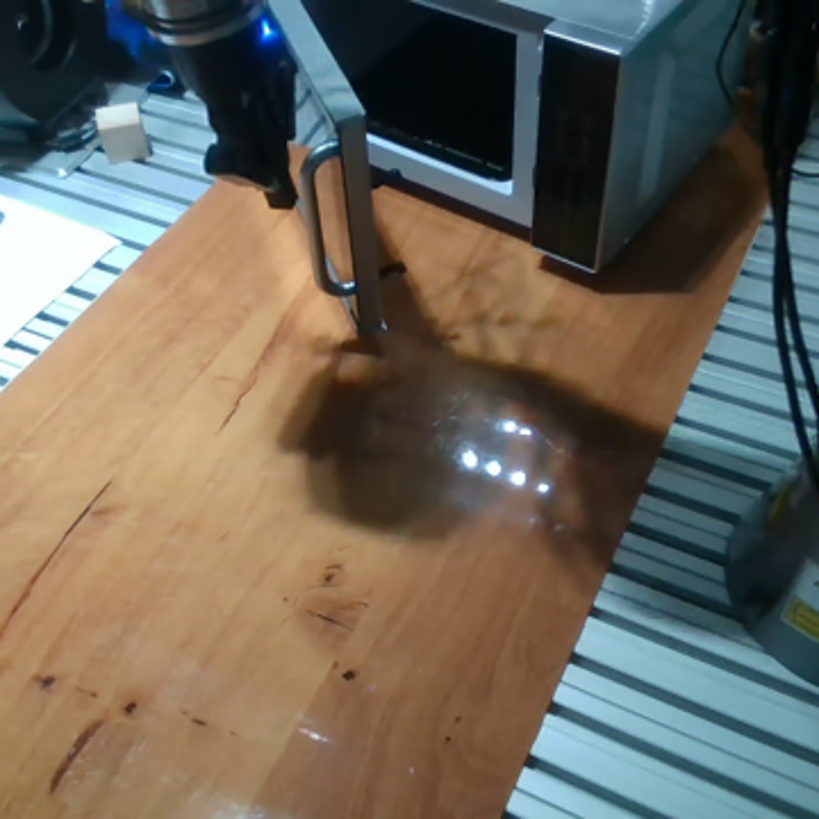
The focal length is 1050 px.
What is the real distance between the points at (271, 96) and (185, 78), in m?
0.070
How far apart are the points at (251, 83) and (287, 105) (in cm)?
9.2
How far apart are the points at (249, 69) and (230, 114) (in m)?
0.037
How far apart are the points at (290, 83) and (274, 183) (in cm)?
7.7
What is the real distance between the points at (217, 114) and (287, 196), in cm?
10.6
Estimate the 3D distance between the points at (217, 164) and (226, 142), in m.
0.017
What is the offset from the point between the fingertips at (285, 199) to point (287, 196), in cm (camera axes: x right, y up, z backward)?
0.4, -0.2, 1.9
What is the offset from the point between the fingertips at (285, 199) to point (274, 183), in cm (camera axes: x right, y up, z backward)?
-0.5, 0.5, 3.5
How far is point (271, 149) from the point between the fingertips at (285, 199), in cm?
7.0
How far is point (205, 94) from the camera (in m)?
0.725
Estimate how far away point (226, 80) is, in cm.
71.3
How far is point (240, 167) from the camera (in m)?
0.750
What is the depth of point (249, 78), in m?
0.717
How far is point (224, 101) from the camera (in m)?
0.726
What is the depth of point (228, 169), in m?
0.743
